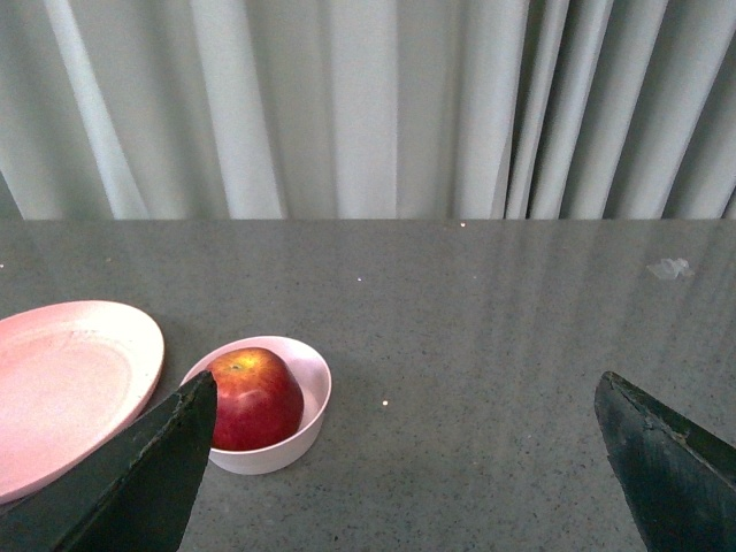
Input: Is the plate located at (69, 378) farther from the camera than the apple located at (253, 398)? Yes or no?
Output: yes
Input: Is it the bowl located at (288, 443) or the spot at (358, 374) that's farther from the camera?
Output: the spot at (358, 374)
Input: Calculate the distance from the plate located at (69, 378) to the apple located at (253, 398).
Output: about 22.2 centimeters
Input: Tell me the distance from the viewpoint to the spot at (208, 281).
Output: about 57.9 centimeters
